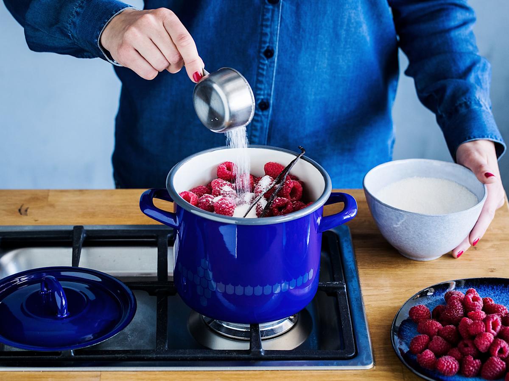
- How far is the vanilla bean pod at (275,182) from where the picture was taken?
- 1012 mm.
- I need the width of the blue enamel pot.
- 201 mm.
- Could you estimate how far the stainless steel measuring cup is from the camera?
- 994 mm.
